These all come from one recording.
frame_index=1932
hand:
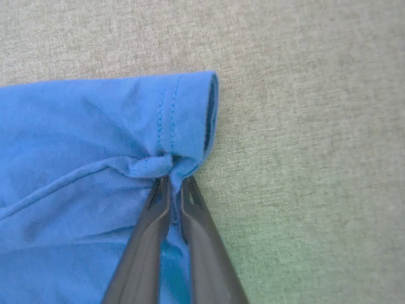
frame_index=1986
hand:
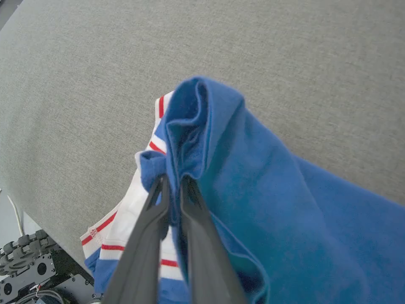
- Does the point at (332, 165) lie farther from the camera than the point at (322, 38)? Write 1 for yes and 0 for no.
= 0
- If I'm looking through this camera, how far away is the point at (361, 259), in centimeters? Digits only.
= 14.7
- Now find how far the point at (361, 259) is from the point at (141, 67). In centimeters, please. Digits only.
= 26.2
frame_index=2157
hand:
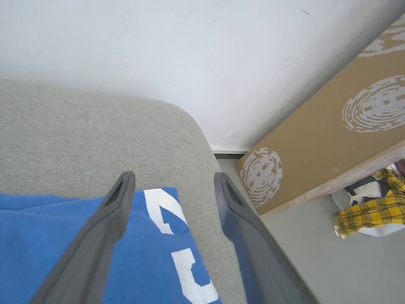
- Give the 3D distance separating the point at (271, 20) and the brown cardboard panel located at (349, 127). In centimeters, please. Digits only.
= 35.7
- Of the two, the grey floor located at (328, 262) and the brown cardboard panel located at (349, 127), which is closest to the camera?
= brown cardboard panel
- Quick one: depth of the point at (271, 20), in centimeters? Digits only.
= 46.2
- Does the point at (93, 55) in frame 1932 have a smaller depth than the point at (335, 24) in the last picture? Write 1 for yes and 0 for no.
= 1
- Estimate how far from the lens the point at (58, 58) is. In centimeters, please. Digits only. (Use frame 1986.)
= 27.8
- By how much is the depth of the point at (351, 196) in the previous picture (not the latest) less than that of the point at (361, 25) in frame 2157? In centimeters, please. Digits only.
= 39.3
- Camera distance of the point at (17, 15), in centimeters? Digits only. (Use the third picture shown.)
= 30.4
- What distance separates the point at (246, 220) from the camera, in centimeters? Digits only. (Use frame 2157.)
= 7.8
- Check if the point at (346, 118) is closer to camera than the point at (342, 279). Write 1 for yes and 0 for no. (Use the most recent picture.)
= 1
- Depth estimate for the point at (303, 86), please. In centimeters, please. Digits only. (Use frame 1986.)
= 19.0
